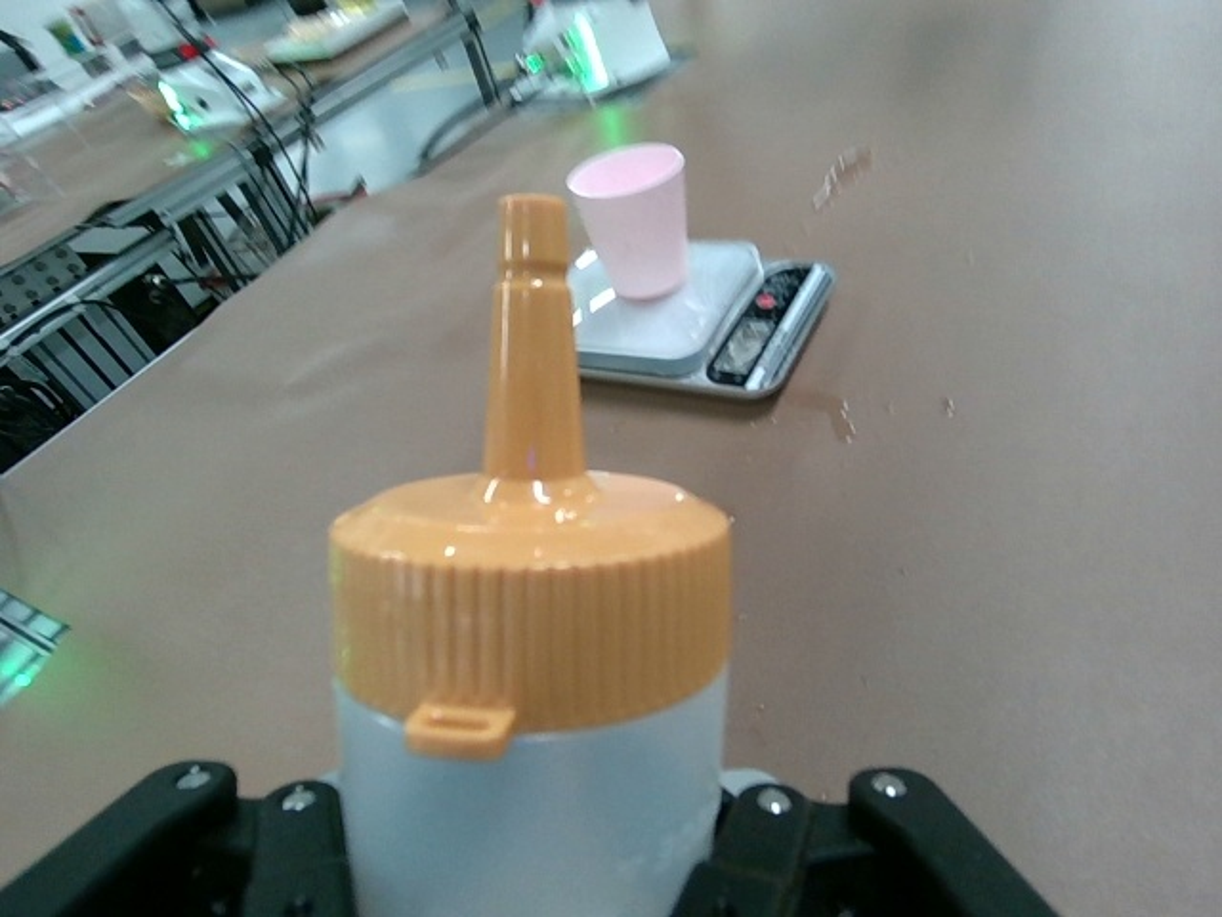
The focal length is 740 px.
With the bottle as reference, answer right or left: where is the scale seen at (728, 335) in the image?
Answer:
right
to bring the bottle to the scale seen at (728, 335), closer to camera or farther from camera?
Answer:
farther
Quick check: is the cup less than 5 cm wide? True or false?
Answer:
False
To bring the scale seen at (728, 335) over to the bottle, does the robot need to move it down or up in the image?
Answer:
down
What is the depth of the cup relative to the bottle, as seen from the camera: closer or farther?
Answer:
farther
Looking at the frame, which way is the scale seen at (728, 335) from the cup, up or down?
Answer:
down
